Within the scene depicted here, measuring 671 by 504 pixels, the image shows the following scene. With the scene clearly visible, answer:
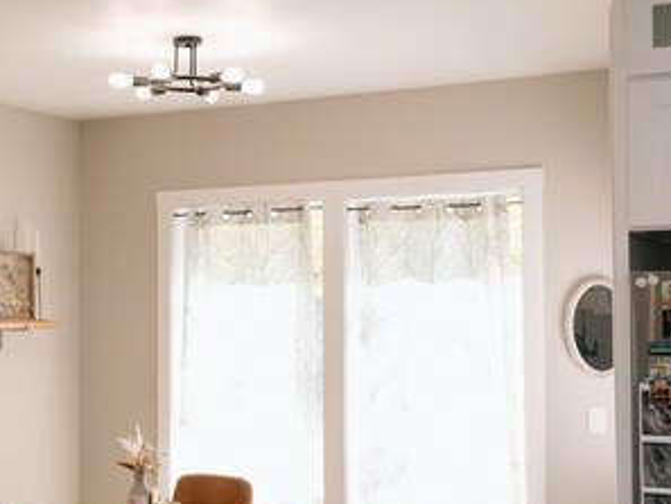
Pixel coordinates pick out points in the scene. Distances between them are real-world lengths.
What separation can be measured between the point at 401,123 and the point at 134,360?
195 centimetres

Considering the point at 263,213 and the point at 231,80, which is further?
the point at 263,213

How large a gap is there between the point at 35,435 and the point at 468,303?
240 cm

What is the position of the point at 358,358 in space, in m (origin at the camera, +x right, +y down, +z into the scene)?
(0.11, 0.54, 5.68)

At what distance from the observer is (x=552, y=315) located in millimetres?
5311

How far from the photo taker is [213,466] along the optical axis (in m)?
5.91

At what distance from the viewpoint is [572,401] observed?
17.2ft

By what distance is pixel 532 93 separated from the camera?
5.43 metres

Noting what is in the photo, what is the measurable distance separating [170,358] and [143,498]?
152cm

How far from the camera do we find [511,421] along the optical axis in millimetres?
5338

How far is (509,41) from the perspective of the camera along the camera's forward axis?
475cm

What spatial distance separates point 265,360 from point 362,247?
78 centimetres

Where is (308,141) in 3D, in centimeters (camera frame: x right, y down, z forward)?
(-14, -57, 584)

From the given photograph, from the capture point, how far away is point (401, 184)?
560cm

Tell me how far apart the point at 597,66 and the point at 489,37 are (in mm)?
816

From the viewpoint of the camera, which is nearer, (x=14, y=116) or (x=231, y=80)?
(x=231, y=80)

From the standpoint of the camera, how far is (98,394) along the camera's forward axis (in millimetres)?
6218

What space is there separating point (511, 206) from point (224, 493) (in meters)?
1.92

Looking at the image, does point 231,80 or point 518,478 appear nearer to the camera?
point 231,80

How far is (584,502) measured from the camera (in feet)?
17.0

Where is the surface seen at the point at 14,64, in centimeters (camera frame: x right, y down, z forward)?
(-142, -84, 487)
